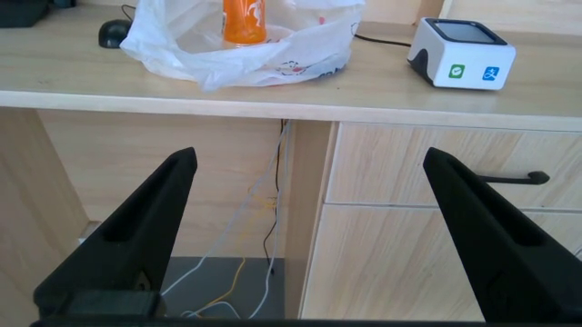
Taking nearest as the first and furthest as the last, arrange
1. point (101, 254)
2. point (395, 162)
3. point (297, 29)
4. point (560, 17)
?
point (101, 254), point (395, 162), point (297, 29), point (560, 17)

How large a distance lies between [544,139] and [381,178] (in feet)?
0.68

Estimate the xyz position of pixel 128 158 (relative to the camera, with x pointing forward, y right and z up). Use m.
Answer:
(0.952, -0.517, 0.040)

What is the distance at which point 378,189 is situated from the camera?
0.42 m

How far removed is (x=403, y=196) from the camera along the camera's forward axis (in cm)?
42.9

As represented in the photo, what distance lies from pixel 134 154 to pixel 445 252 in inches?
35.27

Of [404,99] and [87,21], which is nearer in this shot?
[404,99]

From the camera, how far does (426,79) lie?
412 millimetres

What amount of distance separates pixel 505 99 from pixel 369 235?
268 mm

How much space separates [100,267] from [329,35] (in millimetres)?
399

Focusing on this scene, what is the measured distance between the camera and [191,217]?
1124mm

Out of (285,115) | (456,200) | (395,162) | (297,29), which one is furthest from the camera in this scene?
(297,29)

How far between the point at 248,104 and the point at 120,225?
255mm

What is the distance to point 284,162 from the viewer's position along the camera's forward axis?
0.92m

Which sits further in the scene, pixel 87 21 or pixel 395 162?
pixel 87 21

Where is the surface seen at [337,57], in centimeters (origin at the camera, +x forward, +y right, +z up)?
(40.8, 6.6, 15.6)

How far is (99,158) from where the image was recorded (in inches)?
37.36

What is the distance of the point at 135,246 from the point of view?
78 millimetres

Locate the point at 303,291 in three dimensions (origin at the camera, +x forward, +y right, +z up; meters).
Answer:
(0.574, 0.026, -0.232)

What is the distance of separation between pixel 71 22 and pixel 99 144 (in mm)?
439

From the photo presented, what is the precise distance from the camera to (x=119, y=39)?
456 mm

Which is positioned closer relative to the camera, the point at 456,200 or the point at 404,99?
the point at 456,200

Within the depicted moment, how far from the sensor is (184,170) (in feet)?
0.38
